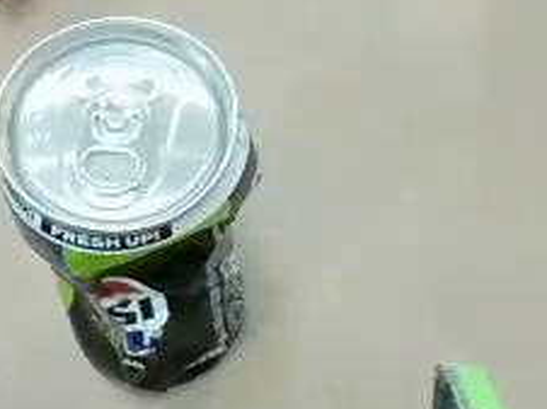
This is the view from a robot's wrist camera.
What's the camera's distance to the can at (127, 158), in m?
It's about 0.184 m away.
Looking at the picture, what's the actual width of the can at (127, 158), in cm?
Best guess: 5.3 cm.
